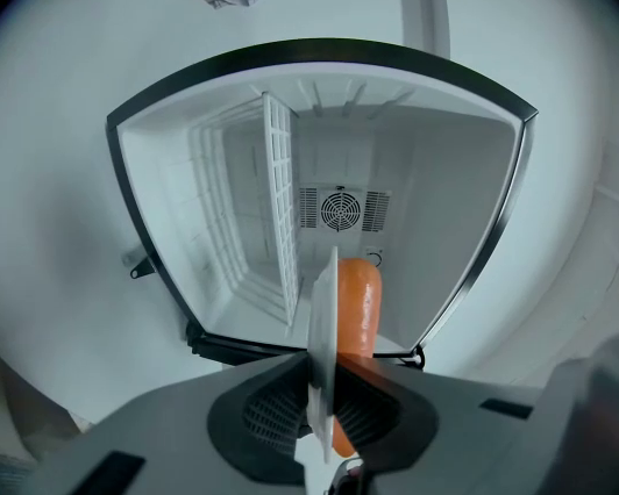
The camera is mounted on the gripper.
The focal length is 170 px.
farther from camera (the point at column 251, row 160 vs the fridge at column 432, row 188):
The point at column 251, row 160
distance camera to the point at column 180, row 256:
24.9 cm
the carrot at column 360, row 306 distance from lens:
11.0 cm
the point at column 198, row 402 range from camera:
4.2 cm
